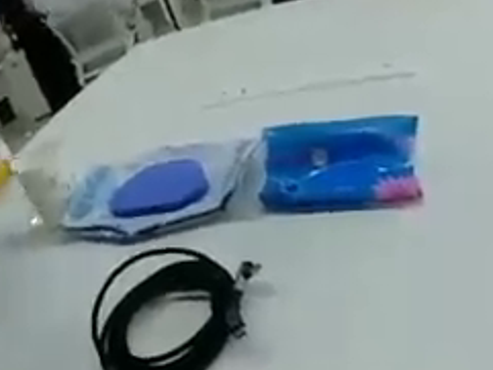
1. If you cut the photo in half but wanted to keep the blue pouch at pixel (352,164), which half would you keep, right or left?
Right
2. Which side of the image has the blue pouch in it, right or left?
Right
